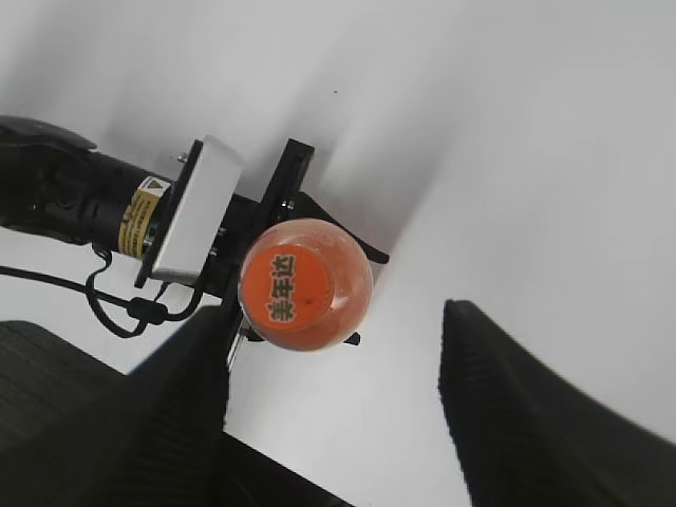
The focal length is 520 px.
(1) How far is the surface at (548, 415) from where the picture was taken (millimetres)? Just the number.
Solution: 75
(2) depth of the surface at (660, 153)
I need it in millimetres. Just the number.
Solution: 397
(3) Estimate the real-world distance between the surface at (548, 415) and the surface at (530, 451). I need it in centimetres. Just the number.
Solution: 0.6
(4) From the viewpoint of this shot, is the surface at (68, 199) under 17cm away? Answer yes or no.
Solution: no
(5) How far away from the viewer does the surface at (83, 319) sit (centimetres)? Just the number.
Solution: 42.4
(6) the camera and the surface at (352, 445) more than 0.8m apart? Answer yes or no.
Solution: no
